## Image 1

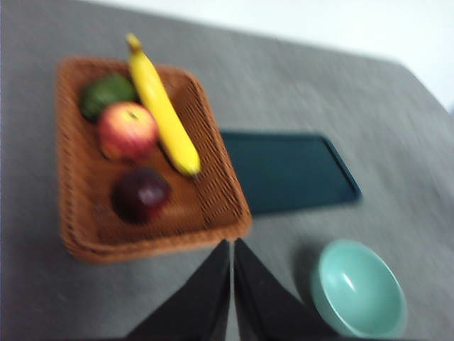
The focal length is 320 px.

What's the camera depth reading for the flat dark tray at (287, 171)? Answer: About 547 millimetres.
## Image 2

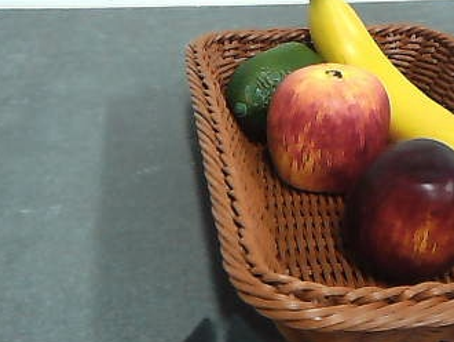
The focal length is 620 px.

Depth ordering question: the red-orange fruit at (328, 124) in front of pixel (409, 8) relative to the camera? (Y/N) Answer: Y.
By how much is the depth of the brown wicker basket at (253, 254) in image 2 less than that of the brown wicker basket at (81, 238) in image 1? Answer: 60 millimetres.
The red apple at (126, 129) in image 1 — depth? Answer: About 374 millimetres.
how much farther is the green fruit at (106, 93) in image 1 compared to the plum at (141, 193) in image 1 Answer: About 73 millimetres.
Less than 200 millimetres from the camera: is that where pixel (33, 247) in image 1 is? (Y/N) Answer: N.
